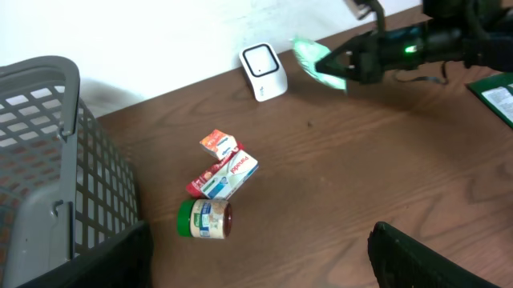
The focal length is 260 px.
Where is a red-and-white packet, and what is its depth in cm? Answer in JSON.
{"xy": [193, 187], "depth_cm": 54.0}
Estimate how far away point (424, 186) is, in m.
0.51
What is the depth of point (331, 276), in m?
0.44
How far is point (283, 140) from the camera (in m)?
0.60
